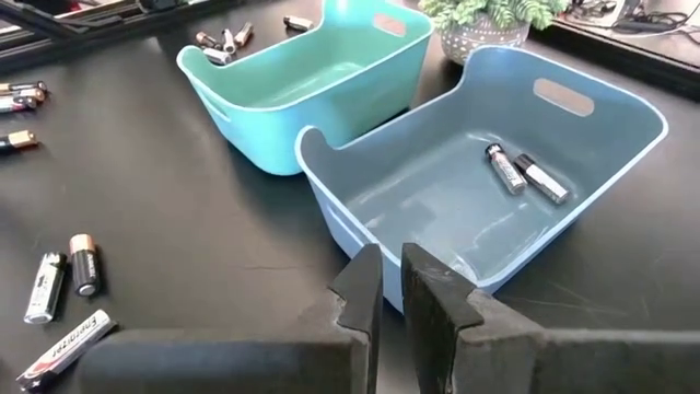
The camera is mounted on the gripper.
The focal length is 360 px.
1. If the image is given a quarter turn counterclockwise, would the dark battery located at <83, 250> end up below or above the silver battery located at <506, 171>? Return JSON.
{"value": "below"}
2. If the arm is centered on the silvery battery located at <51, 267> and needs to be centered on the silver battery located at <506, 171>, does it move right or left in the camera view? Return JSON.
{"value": "right"}
